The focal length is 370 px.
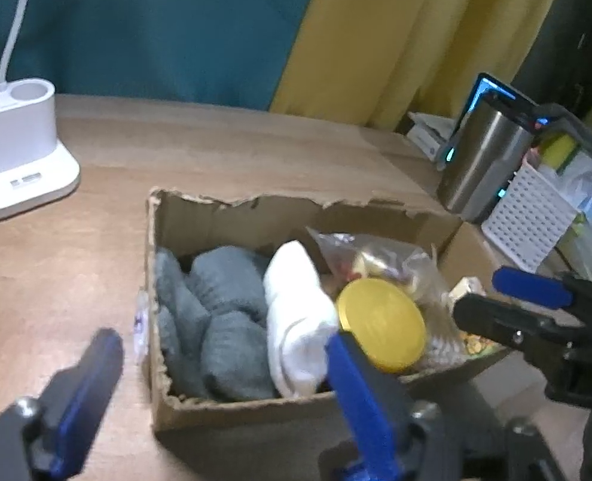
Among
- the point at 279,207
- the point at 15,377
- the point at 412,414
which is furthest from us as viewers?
the point at 279,207

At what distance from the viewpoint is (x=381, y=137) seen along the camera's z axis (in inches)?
22.48

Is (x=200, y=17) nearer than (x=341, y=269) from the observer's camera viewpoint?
No

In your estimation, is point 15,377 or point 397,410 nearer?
point 397,410

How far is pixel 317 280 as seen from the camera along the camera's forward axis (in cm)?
20.4

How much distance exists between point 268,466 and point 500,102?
0.436m

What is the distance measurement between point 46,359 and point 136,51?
1.193 ft

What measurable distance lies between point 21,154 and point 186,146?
0.574ft

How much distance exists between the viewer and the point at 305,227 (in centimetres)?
24.6

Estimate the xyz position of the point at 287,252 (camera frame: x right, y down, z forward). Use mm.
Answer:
(-5, 7, 223)

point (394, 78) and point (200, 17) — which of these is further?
point (394, 78)

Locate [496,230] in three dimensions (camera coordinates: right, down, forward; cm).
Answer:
(26.9, -1.3, 43.7)

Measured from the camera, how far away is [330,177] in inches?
16.47

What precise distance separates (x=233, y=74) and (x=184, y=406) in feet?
1.401

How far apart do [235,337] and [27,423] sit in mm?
124

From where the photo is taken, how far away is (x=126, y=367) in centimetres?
18.4

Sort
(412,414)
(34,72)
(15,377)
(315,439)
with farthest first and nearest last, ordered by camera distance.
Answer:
(34,72) → (315,439) → (15,377) → (412,414)

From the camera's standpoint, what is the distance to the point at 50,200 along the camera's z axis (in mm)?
243

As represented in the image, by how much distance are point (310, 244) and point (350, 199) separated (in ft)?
0.506

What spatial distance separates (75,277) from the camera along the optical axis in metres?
0.210

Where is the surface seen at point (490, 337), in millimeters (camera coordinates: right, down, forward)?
(93, 44, 151)

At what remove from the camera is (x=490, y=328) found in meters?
0.150

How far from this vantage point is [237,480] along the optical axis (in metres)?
0.162
